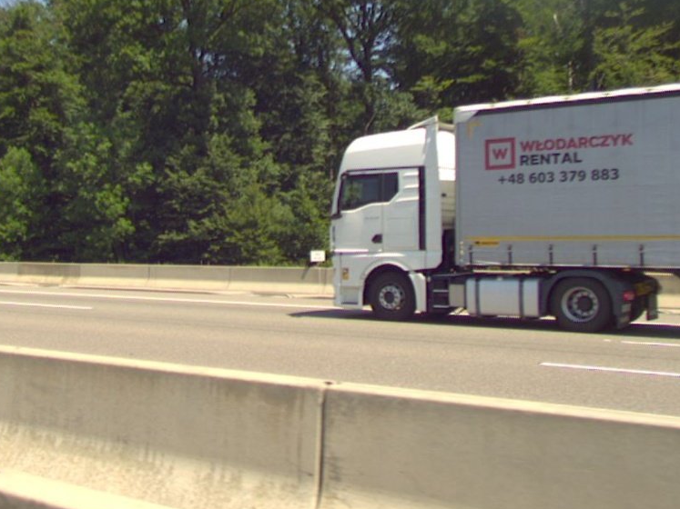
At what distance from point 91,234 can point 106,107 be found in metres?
9.27

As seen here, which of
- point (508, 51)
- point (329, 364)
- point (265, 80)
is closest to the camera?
point (329, 364)

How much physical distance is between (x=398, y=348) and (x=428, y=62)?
6551cm

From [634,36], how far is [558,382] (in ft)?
142

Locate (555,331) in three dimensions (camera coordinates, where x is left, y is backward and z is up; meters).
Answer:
(-3.73, -17.22, -1.32)

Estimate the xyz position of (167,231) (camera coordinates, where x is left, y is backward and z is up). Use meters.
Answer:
(11.68, -60.38, 1.53)

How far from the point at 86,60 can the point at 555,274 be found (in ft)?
201

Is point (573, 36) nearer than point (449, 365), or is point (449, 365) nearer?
point (449, 365)

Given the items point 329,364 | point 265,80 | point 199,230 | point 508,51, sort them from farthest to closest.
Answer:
point 508,51 > point 265,80 > point 199,230 > point 329,364

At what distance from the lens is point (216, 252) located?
55005 millimetres

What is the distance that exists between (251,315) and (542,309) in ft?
21.0

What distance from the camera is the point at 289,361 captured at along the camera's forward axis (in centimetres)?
1194

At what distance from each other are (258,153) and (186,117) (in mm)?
5437

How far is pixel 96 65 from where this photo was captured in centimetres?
7085

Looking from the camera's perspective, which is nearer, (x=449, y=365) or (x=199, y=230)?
(x=449, y=365)

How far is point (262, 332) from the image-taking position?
53.0 feet

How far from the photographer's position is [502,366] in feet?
38.4

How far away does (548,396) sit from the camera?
9.53 m

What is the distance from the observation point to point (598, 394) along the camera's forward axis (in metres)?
9.59

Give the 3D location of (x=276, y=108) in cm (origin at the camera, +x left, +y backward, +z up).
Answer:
(503, -7090, 1108)

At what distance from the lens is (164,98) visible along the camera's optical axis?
65.0 m

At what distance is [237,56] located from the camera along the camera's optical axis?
71.5 m

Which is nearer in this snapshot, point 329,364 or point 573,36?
point 329,364
